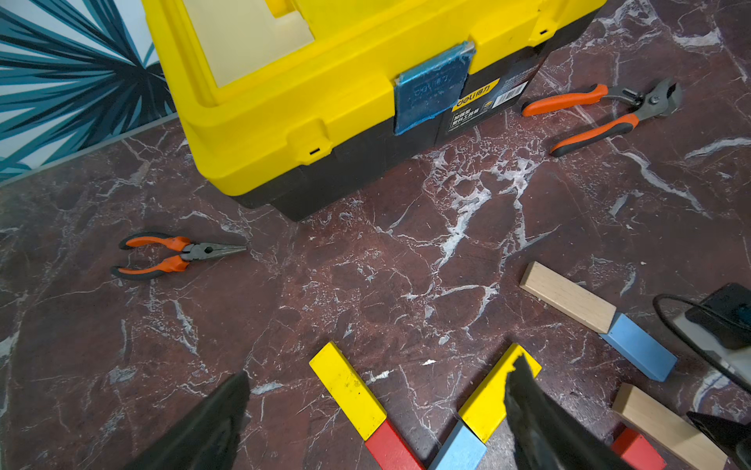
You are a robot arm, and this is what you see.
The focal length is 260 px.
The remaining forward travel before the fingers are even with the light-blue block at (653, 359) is 118 mm.
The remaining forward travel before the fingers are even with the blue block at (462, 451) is 74 mm.
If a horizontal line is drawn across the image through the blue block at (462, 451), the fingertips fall above it.
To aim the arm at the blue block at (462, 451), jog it 84 mm right and 199 mm down.
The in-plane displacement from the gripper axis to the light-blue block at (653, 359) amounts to 278 mm right and 135 mm down.
